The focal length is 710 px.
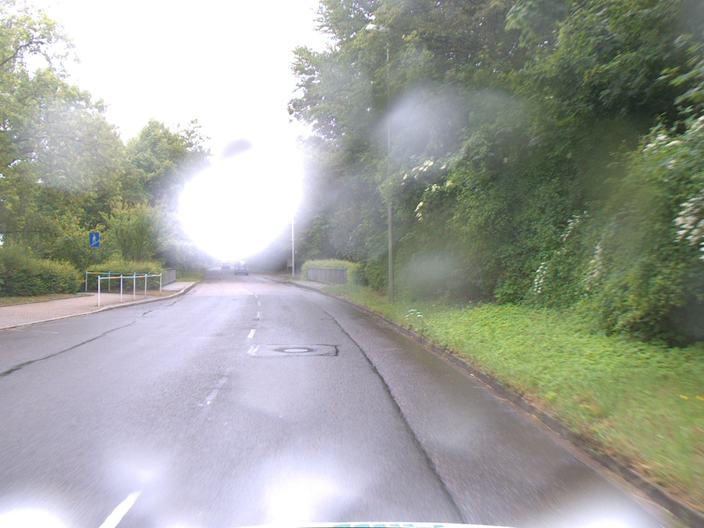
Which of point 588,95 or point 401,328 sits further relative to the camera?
point 401,328

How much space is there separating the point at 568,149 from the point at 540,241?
2.21m

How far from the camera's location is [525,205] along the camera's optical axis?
1646 centimetres

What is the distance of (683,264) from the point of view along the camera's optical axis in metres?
8.43

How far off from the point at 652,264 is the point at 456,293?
45.4 ft

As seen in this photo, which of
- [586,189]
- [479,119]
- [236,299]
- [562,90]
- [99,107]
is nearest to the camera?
[562,90]

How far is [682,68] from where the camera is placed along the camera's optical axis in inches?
258

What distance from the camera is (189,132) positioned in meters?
73.3

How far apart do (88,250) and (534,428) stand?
34.3 metres

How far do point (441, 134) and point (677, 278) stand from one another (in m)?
11.5

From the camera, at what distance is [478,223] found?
16677mm

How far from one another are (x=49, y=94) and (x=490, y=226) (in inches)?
693

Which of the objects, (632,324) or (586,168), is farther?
(586,168)

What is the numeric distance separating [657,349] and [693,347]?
414 mm

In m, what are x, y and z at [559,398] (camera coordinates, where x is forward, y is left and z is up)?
(7.17, -2.09, -1.30)

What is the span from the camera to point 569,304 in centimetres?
1448

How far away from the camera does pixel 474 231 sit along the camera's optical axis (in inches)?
668

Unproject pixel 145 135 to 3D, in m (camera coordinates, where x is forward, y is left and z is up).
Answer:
(65.80, 19.12, 11.38)

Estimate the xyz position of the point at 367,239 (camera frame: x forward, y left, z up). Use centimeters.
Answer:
(3508, -74, 116)

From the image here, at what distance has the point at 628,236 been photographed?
9.49 m

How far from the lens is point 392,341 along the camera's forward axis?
14.6 meters

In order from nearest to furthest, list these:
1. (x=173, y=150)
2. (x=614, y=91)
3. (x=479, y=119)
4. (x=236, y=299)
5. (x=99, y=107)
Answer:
(x=614, y=91) → (x=479, y=119) → (x=99, y=107) → (x=236, y=299) → (x=173, y=150)

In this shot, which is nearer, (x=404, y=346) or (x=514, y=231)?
(x=404, y=346)
